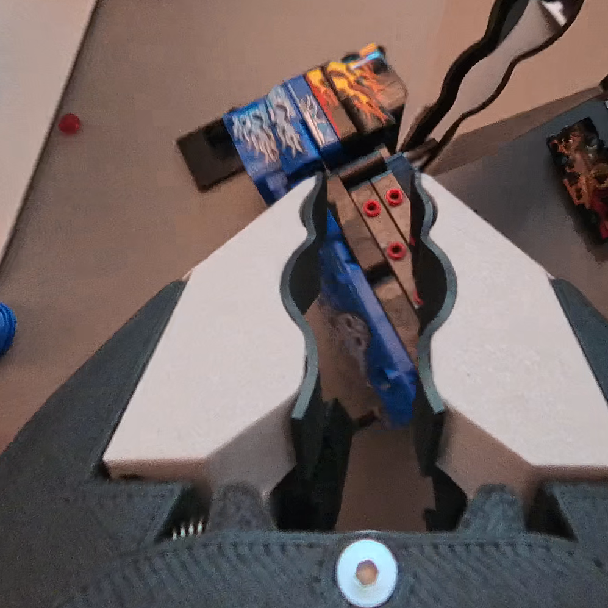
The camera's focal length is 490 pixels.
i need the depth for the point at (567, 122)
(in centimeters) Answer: 22.5 cm.
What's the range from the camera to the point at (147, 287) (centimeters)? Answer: 25.5 cm.
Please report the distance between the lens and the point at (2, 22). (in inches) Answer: 11.5 in.
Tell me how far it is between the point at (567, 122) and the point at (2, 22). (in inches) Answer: 12.8 in.
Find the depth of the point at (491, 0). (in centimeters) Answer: 13.0 cm.
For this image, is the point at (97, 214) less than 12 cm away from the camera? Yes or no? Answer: No.
